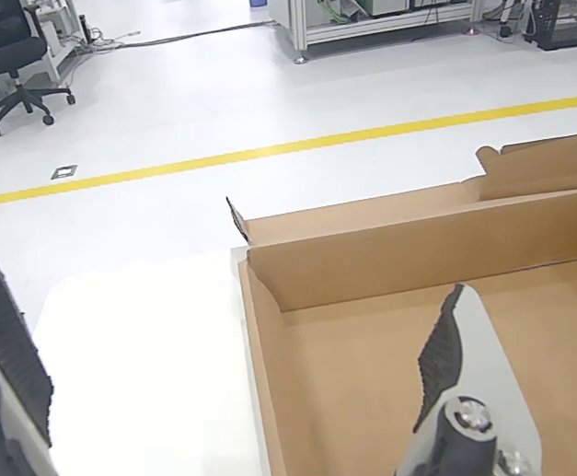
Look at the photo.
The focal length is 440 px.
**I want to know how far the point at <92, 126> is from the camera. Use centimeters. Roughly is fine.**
Approximately 254 centimeters.

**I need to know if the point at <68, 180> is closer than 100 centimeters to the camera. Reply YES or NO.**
NO.

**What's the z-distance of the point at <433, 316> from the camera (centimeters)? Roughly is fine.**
Approximately 39 centimeters.

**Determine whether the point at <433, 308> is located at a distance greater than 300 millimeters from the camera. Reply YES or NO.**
YES.

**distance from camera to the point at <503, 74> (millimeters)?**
Approximately 2557 millimeters.

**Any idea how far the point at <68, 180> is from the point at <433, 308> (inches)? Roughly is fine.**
Approximately 83 inches.

